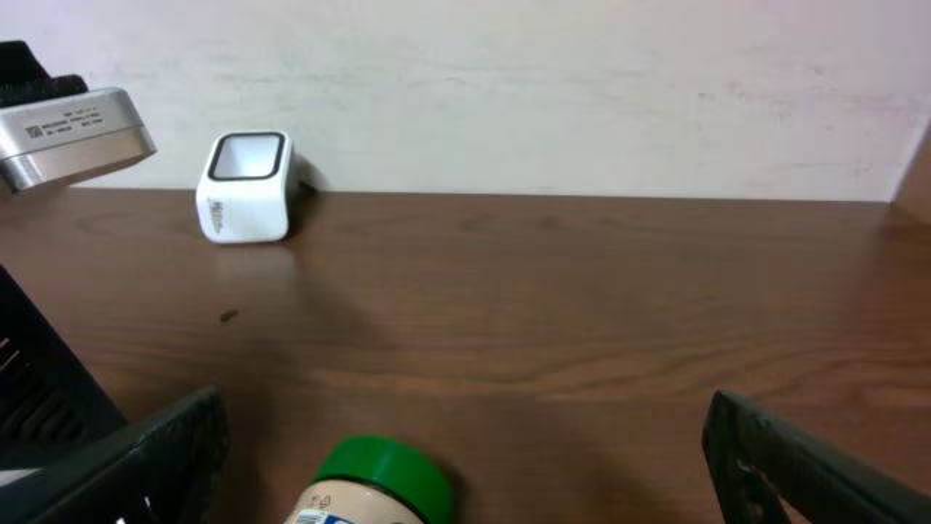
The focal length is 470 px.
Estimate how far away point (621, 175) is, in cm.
60.2
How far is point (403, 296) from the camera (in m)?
0.422
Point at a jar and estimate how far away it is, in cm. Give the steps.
Location: (380, 485)
Opposite edges: (313, 479), (447, 479)
Size in pixels = 447 - 313 = 134 px
True size ~ 6.0 cm
Distance from the camera = focal length * true size / size in pixels = 470 * 6.0 / 134 = 21.0 cm
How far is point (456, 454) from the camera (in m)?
0.283
